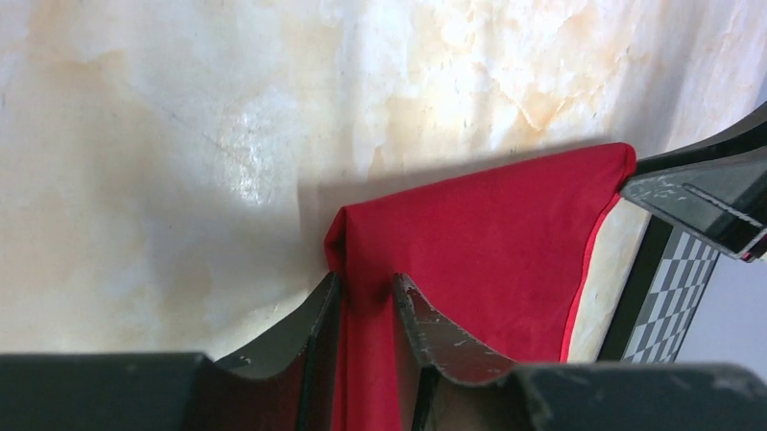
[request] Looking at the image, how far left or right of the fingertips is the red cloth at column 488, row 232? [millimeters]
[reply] right 61 mm
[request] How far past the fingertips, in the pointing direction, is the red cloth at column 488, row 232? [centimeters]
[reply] around 5.2 cm
